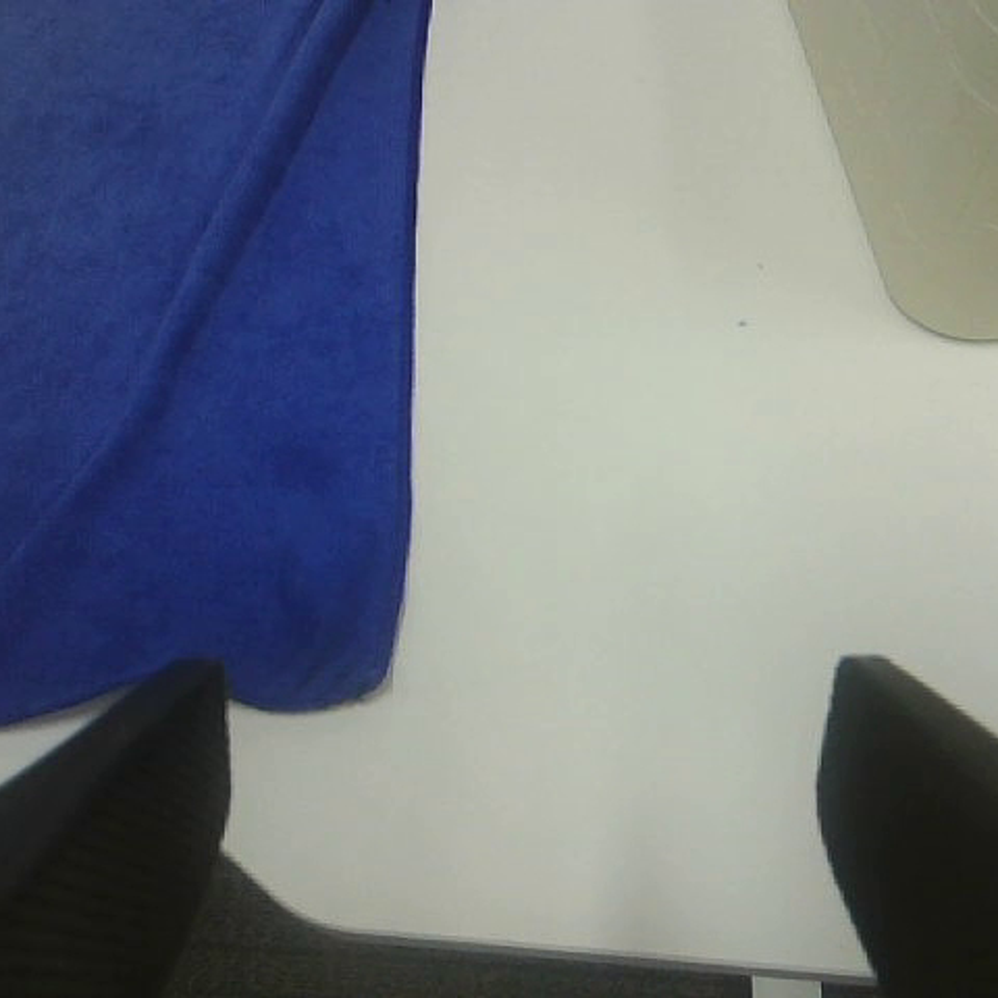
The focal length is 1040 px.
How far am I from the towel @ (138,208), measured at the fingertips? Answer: around 40.8 cm
